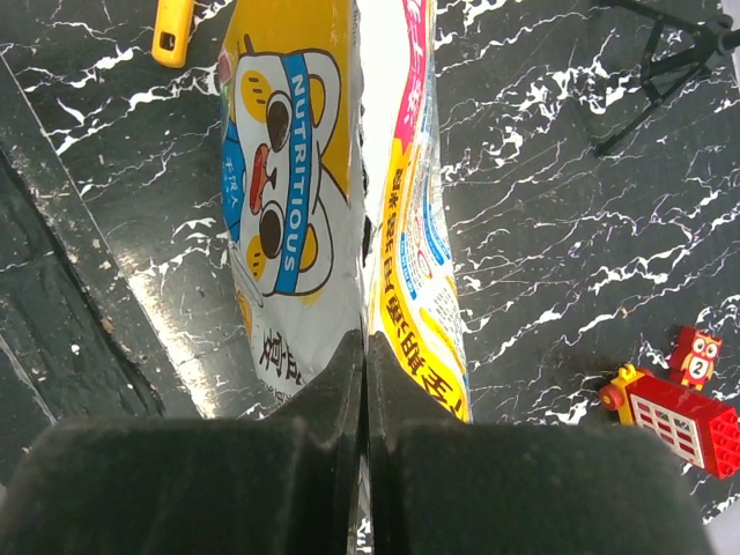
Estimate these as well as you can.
**Question:** How far apart are the spot at (160, 120) and the yellow cartoon panel at (290, 208) in real space, point to point?
**Answer:** Looks like 0.234 m.

**Question:** Compared with the yellow cartoon panel at (290, 208), is the spot at (616, 228) closer to the camera?
**Answer:** No

**Question:** which is deeper the spot at (134, 154) or the spot at (347, 426)
**Answer:** It's the spot at (134, 154).

**Question:** distance from camera to the spot at (160, 120)?
**Answer:** About 0.363 m.

**Question:** Tell me how far into the scene the spot at (185, 149) sits, measured from the camera.
**Answer:** Looks like 0.371 m.

**Question:** Which one is less deep in the scene, the spot at (597, 338) or the spot at (283, 43)?
**Answer:** Pretty sure it's the spot at (283, 43).

